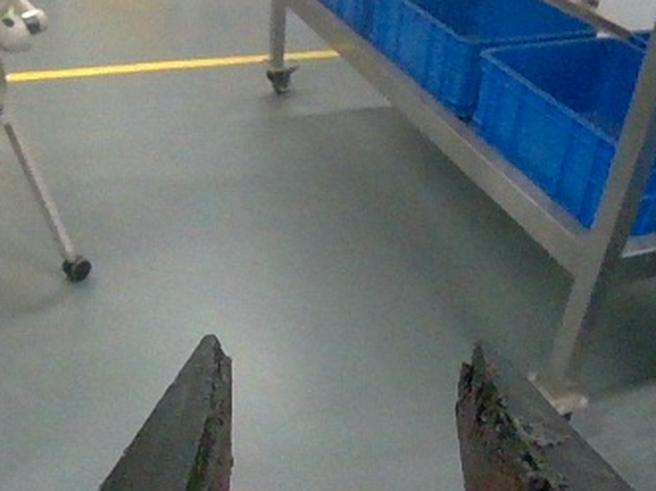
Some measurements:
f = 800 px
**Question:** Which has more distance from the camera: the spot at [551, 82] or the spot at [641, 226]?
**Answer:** Between the spot at [641, 226] and the spot at [551, 82], the object deeper in the scene is the spot at [551, 82].

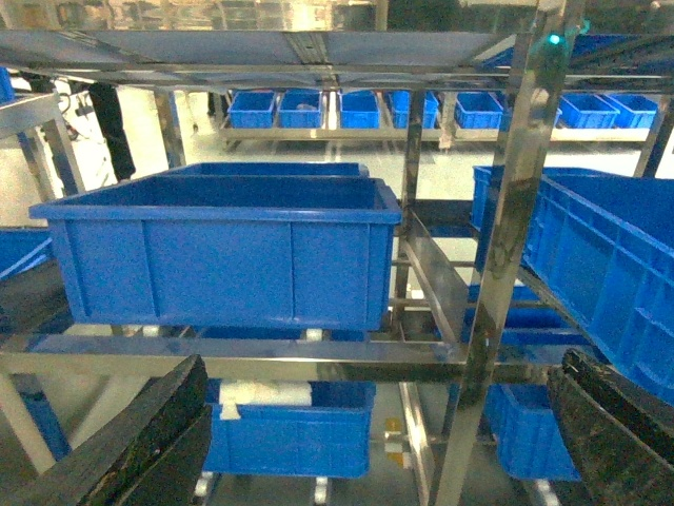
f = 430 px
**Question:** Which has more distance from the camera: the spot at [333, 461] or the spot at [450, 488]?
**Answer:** Between the spot at [450, 488] and the spot at [333, 461], the object deeper in the scene is the spot at [333, 461].

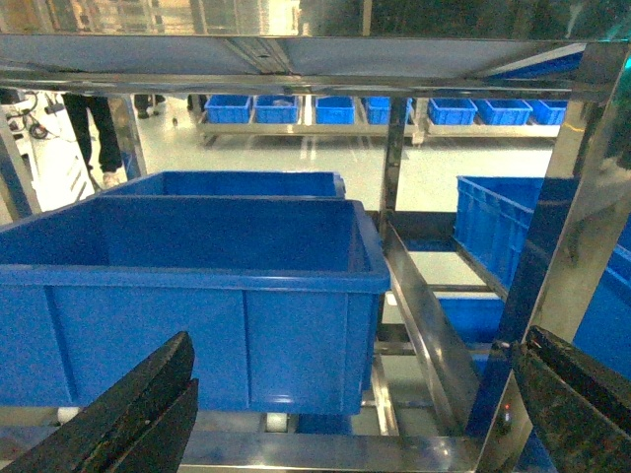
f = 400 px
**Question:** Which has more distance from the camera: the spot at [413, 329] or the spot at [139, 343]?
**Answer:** Between the spot at [139, 343] and the spot at [413, 329], the object deeper in the scene is the spot at [413, 329].

